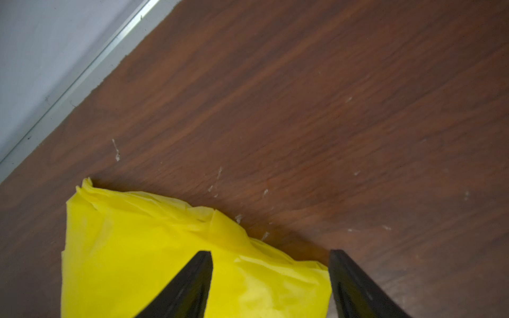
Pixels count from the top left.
Would you say the yellow fabric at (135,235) is less than 66mm from the gripper's fingertips? no
